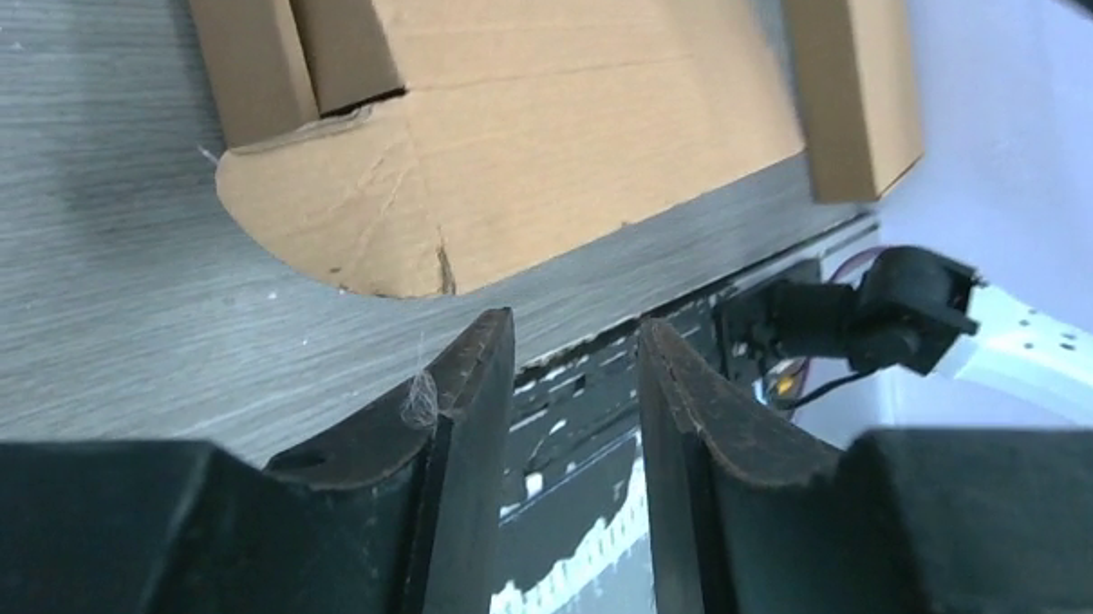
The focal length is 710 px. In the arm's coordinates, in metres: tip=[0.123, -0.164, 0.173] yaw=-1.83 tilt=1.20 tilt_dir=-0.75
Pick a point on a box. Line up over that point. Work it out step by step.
Box: at (506, 4)
Where the gripper would land: (218, 307)
Gap right in the image ~ 0.046 m
Gap up in the image ~ 0.102 m
Image right, in the arm's axes = (cos(yaw), sin(yaw)) = (cos(-1.83), sin(-1.83)) = (-0.256, -0.967)
Image up, in the arm's axes = (-sin(yaw), cos(yaw)) = (0.967, -0.256)
Move = gap right * image right + gap up * image up = 0.046 * (-0.256, -0.967) + 0.102 * (0.967, -0.256) = (0.087, -0.071) m
Goal = tip + move = (0.123, -0.164) + (0.087, -0.071) = (0.210, -0.235) m
Distance to move = sqrt(0.087**2 + (-0.071)**2) = 0.112 m
Already lined up (within 0.02 m)? 0.112 >= 0.02, so no
